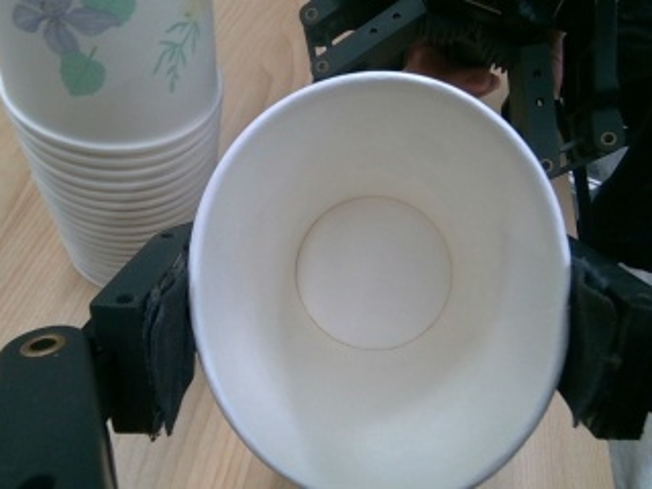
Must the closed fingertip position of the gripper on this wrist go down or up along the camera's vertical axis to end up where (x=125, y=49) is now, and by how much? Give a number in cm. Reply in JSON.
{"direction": "up", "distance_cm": 5.8}

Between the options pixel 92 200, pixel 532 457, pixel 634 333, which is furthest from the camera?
pixel 532 457

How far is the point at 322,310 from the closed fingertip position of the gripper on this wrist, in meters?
0.014

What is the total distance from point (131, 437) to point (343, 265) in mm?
131

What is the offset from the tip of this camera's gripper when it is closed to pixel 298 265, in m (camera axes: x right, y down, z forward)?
(-0.014, -0.001, 0.002)

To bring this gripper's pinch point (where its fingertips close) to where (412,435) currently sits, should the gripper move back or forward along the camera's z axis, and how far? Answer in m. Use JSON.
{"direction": "back", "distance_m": 0.027}

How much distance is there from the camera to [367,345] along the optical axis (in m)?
0.115

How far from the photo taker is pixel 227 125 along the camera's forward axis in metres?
0.293

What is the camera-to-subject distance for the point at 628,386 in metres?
0.069

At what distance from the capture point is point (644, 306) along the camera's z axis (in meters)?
0.066

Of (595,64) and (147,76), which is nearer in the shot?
(147,76)

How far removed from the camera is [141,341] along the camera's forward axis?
66 millimetres

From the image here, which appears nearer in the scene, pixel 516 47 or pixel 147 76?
pixel 147 76

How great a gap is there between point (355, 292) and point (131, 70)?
86 millimetres

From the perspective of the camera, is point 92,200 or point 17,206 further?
point 17,206

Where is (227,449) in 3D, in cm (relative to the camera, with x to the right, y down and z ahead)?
(-4.2, 8.8, 18.7)

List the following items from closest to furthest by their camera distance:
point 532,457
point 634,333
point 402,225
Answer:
point 634,333 < point 402,225 < point 532,457

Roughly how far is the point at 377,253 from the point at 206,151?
8.7cm

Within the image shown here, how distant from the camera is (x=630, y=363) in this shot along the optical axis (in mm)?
68

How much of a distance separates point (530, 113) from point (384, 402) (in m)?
0.122

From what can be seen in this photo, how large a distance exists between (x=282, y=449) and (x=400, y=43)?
0.154m

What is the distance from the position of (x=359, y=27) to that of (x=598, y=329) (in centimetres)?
15.4

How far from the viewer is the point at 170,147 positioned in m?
0.144

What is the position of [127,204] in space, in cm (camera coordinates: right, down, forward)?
(-7.2, -1.4, 15.6)

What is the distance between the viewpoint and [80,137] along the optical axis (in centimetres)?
13.1

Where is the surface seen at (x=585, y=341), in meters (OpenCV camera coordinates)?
(0.043, 0.016, 0.074)

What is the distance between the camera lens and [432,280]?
111 mm
